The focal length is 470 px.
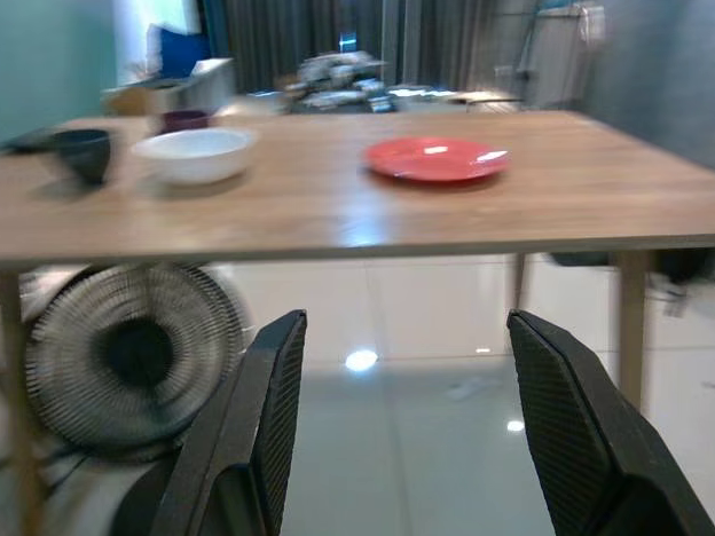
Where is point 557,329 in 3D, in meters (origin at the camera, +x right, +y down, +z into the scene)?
(0.041, 0.013, 0.095)

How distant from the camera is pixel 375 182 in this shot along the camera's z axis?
0.62m

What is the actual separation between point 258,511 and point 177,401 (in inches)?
30.08

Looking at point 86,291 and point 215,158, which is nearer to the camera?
point 215,158

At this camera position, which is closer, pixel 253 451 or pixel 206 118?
pixel 253 451

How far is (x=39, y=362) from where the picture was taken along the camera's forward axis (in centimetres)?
69.6

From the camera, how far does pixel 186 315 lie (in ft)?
2.51

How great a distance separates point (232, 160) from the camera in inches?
24.12

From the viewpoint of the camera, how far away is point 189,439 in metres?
0.06

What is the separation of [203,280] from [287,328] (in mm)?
714

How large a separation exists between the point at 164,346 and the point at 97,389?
119 millimetres

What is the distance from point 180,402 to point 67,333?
0.674 feet

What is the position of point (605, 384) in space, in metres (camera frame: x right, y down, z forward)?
(0.041, 0.020, 0.077)

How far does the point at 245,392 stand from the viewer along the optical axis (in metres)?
0.07

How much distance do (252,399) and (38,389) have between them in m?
0.81

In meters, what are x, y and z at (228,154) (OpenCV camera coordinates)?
(-0.172, -0.151, 0.606)

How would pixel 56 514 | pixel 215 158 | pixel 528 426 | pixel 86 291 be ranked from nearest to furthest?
pixel 528 426 < pixel 215 158 < pixel 86 291 < pixel 56 514

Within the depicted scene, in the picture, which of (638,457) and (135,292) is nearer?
(638,457)

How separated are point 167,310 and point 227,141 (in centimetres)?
30.2

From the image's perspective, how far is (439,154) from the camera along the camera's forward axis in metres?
0.70

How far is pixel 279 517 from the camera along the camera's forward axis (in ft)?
0.23

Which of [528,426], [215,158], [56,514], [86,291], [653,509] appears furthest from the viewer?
[56,514]

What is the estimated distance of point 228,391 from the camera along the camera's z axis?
0.07 m
